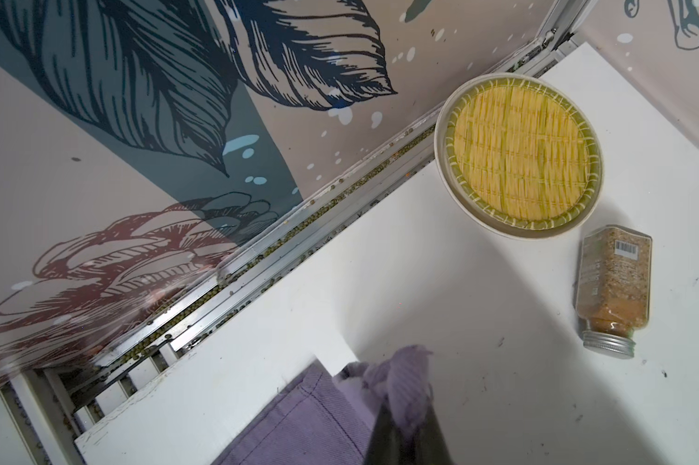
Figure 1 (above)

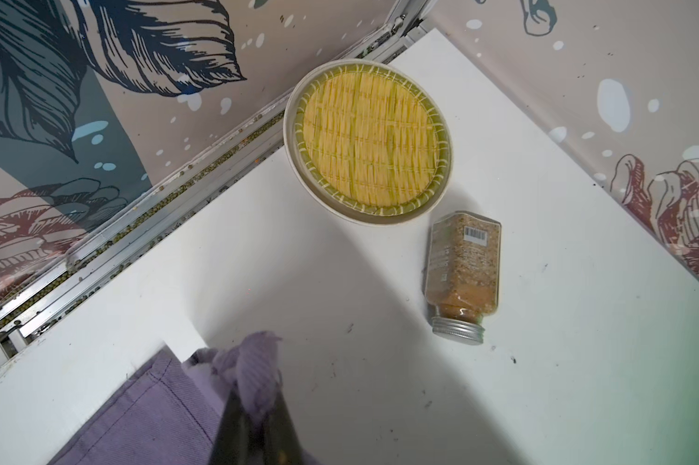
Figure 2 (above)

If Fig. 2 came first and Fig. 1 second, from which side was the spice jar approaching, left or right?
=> Left.
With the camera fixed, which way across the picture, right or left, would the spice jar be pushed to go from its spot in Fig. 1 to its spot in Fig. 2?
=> Left.
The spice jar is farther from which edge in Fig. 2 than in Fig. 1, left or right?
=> Right.
